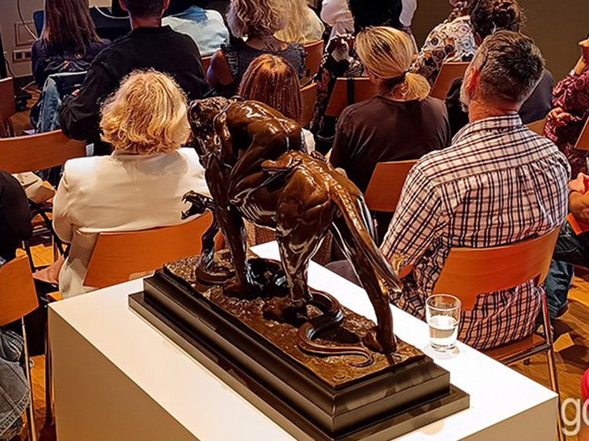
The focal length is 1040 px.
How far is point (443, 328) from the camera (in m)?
1.893
